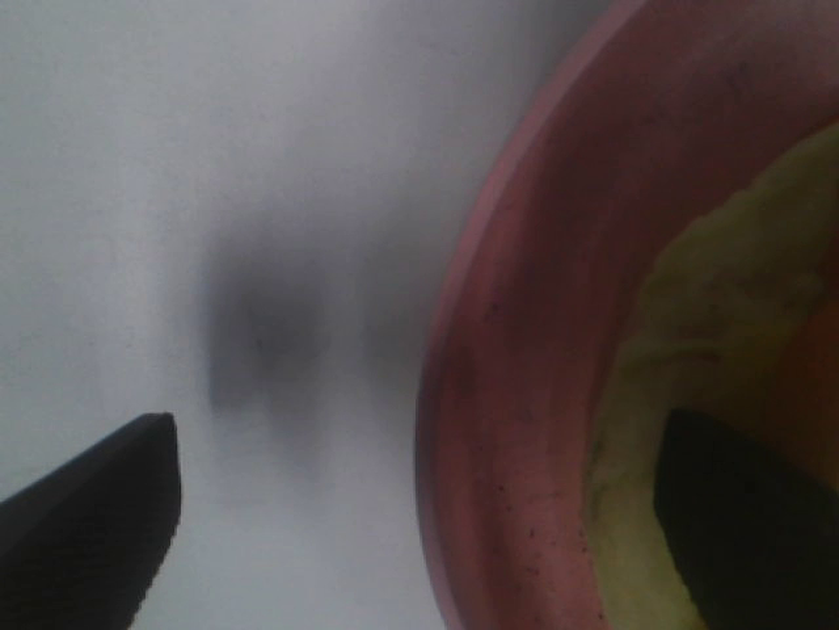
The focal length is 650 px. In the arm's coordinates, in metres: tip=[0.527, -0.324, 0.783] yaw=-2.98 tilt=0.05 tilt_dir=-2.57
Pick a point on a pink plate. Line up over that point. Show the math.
Pink plate: pixel (526, 393)
Where the gripper would land: (411, 389)
Error right in the picture ≈ 0.021 m
Error up in the picture ≈ 0.009 m
Picture right, in the arm's axes = (cos(yaw), sin(yaw)) = (cos(-2.98), sin(-2.98)) = (-0.987, -0.161)
Picture up, in the arm's axes = (-sin(yaw), cos(yaw)) = (0.161, -0.987)
Move = error right * picture right + error up * picture up = 0.021 * (-0.987, -0.161) + 0.009 * (0.161, -0.987) = (-0.019, -0.012) m
Goal = tip + move = (0.527, -0.324) + (-0.019, -0.012) = (0.508, -0.336) m
Length of the move = sqrt((-0.019)^2 + (-0.012)^2) = 0.022 m
Lined up before moving (within 0.02 m)? 0.022 >= 0.02, so no
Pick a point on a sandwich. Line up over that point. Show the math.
Sandwich: pixel (708, 302)
Where the gripper would land: (411, 389)
Error right in the picture ≈ 0.051 m
Error up in the picture ≈ 0.028 m
Picture right, in the arm's axes = (cos(yaw), sin(yaw)) = (cos(-2.98), sin(-2.98)) = (-0.987, -0.161)
Picture up, in the arm's axes = (-sin(yaw), cos(yaw)) = (0.161, -0.987)
Move = error right * picture right + error up * picture up = 0.051 * (-0.987, -0.161) + 0.028 * (0.161, -0.987) = (-0.046, -0.036) m
Goal = tip + move = (0.527, -0.324) + (-0.046, -0.036) = (0.481, -0.360) m
Length of the move = sqrt((-0.046)^2 + (-0.036)^2) = 0.058 m
Lined up before moving (within 0.02 m)? 0.058 >= 0.02, so no
